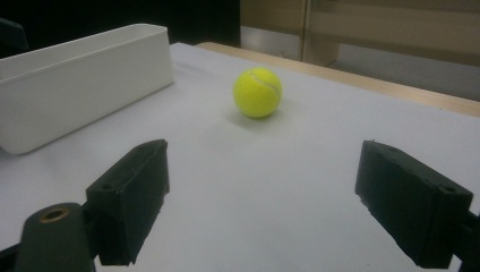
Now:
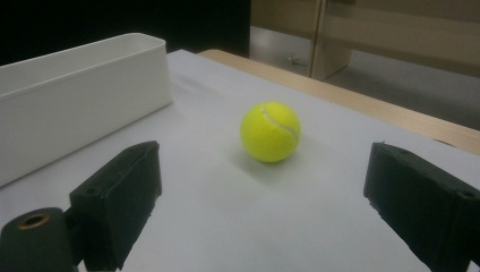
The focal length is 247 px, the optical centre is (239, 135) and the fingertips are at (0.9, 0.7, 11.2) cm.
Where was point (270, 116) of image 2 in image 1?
[256, 76]
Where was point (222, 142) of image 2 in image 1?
[218, 107]
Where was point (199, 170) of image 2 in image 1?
[201, 127]
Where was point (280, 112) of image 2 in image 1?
[264, 74]
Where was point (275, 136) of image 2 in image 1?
[260, 92]
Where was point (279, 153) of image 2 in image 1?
[264, 107]
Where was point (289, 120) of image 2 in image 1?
[271, 79]
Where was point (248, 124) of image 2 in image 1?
[239, 84]
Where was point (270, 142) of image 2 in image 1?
[256, 96]
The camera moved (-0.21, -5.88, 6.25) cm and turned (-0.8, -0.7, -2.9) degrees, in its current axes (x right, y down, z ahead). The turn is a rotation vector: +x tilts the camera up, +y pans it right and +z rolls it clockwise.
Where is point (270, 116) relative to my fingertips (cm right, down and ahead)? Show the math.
In image 1: (256, 76)
Lens distortion: small
Corrected for the turn = (256, 76) rotated by (0.8, 0.7, 2.9) degrees = (262, 73)
Disparity in y = 73 - 116 = -43 px
Pixels from centre = 73 - 135 = -62 px
Depth = (focal length * move down - pixels from centre * move ahead) / disparity = (247 * (-5.88) - (-62) * 6.25) / (-43) = (-1452.36 - (-387.5)) / (-43) = -1064.86 / (-43) = 24.8 cm
Right of the camera = (x - centre x) * depth / focal length = (270 - 239) * 24.8 / 247 = 3.1 cm
Down from the camera = (y - centre y) * depth / focal length = (116 - 135) * 24.8 / 247 = -1.9 cm
Offset = (right, down, depth) - fingertips = (3.1, -1.9, 24.8) - (0.9, 0.7, 11.2) = (2.2, -2.6, 13.6) cm
Between the fingers? no
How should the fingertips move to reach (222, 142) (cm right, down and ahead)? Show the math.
In image 1: (218, 107)
Lens distortion: small
Corrected for the turn = (218, 107) rotated by (0.8, 0.7, 2.9) degrees = (223, 103)
Disparity in y = 103 - 142 = -39 px
Pixels from centre = 103 - 135 = -32 px
Depth = (focal length * move down - pixels from centre * move ahead) / disparity = (247 * (-5.88) - (-32) * 6.25) / (-39) = (-1452.36 - (-200)) / (-39) = -1252.36 / (-39) = 32.1 cm
Right of the camera = (x - centre x) * depth / focal length = (222 - 239) * 32.1 / 247 = -2.2 cm
Down from the camera = (y - centre y) * depth / focal length = (142 - 135) * 32.1 / 247 = 0.9 cm
Offset = (right, down, depth) - fingertips = (-2.2, 0.9, 32.1) - (0.9, 0.7, 11.2) = (-3.1, 0.2, 20.9) cm
Between the fingers? no
